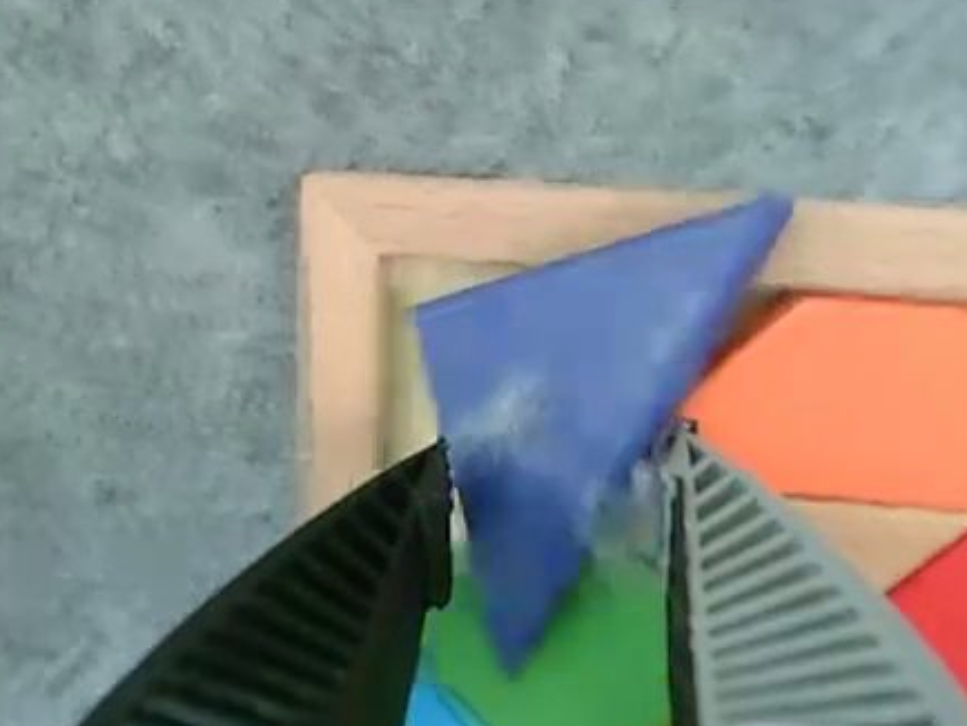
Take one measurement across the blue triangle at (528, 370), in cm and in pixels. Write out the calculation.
Actual size ≈ 3.4 cm
Endpoints: (416, 310), (657, 440)
Size in the image = √((657 - 416)² + (440 - 310)²) = 274 px
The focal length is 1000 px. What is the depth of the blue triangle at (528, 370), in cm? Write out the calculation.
Depth = focal length · actual size / size in the image = 1000 · 3.4 / 274 = 12.4 cm
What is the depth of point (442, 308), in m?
0.127
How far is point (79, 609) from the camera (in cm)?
15.3
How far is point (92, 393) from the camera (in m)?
0.144
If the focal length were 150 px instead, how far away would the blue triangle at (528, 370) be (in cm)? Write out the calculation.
Depth = focal length · actual size / size in the image = 150 · 3.4 / 274 = 1.9 cm
